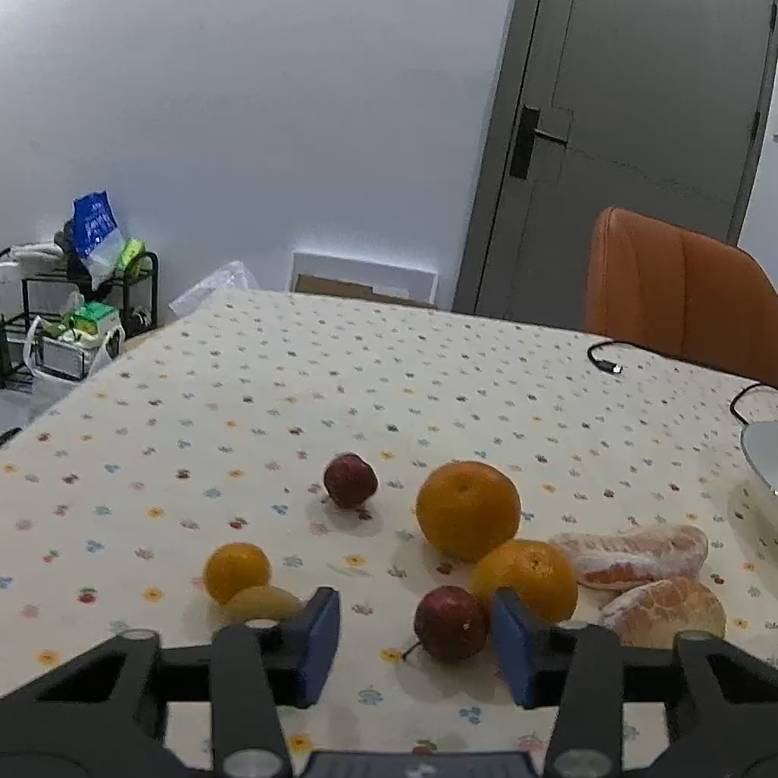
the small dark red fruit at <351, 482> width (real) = 2.2 cm
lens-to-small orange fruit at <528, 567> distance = 18.8 cm
